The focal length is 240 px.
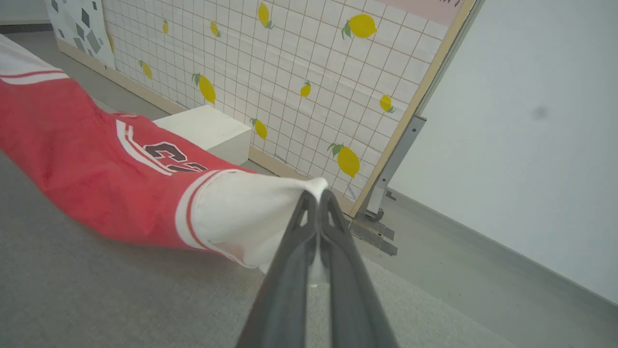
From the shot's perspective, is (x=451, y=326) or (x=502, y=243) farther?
(x=502, y=243)

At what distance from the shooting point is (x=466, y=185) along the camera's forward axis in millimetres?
800

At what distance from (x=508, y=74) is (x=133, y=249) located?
87.2cm

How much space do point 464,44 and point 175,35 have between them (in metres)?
0.928

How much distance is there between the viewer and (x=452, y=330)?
0.807 ft

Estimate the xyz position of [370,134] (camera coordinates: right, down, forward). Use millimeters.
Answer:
(175, -110, 683)

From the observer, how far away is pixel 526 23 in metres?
0.561

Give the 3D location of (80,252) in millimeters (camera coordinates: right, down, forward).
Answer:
(-195, 67, 194)

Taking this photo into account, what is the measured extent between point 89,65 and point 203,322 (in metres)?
1.571

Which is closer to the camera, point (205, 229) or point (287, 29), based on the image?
point (205, 229)

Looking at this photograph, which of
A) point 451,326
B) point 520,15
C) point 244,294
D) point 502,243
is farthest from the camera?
point 502,243

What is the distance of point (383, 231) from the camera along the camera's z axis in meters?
0.853

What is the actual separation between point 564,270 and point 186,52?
1.525 meters

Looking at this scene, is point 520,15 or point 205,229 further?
point 520,15

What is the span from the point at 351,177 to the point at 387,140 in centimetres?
16.8

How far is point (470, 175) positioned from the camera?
780 mm

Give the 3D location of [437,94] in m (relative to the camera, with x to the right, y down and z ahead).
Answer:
(0.389, -0.240, 0.720)

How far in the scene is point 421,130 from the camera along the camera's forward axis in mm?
782

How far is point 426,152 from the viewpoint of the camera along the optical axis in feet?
2.661

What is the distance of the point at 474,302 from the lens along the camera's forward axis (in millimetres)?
721

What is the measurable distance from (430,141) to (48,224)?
87.8 centimetres

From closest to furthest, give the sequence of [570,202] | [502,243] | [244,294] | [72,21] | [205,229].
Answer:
1. [205,229]
2. [244,294]
3. [570,202]
4. [502,243]
5. [72,21]

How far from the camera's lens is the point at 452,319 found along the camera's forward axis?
260 millimetres
